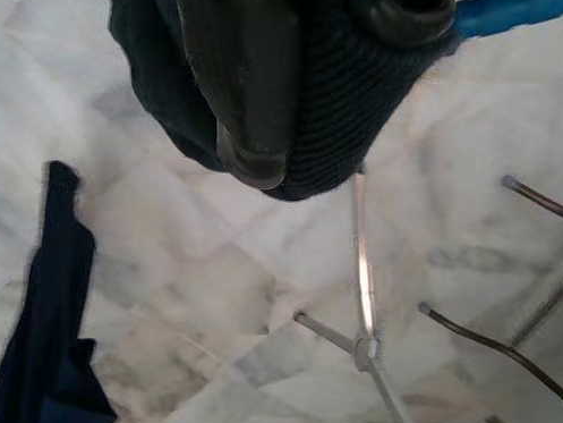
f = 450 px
> Please estimate how far the cloth at pixel (348,87) lies from the point at (192,350). Round it.
120 centimeters.
> How far is the point at (205,383) to the point at (307,339)? Round it.
33 centimeters.
> need distance the point at (297,344) to the point at (360,0)
Round it.
122 centimeters.
> Of the two, the point at (192,350) and the cloth at pixel (348,87), which is closest to the camera?
The cloth at pixel (348,87).
